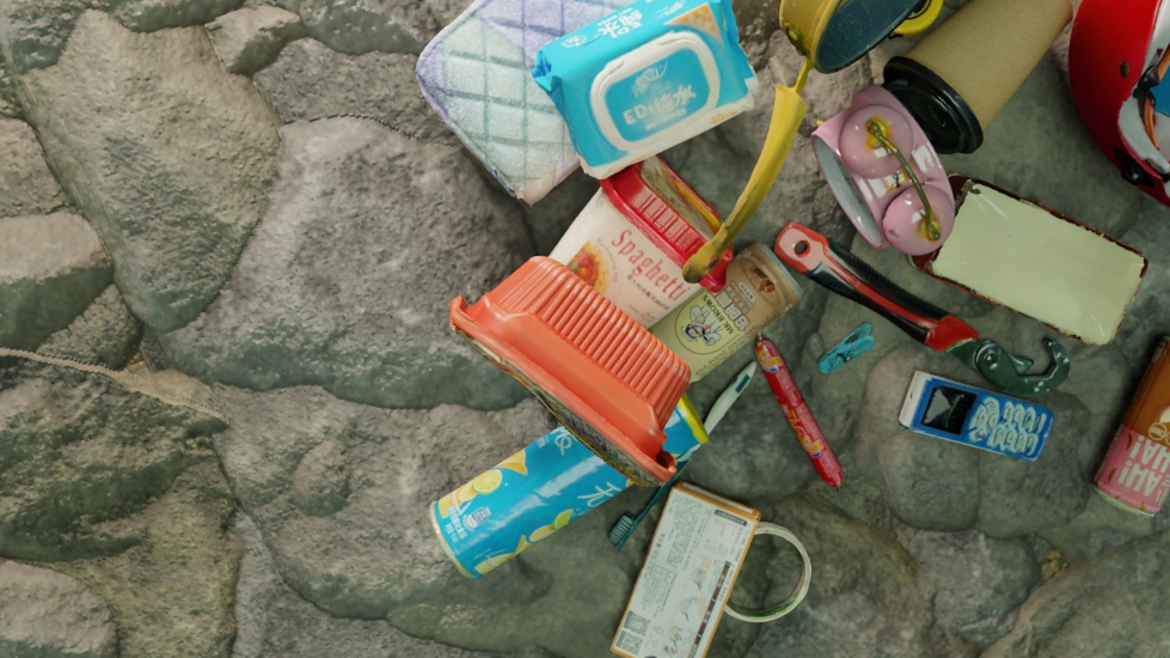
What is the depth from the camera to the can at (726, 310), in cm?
84.0
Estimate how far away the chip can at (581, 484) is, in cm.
84.4
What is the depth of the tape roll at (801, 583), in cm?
91.7
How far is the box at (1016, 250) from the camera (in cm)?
85.7
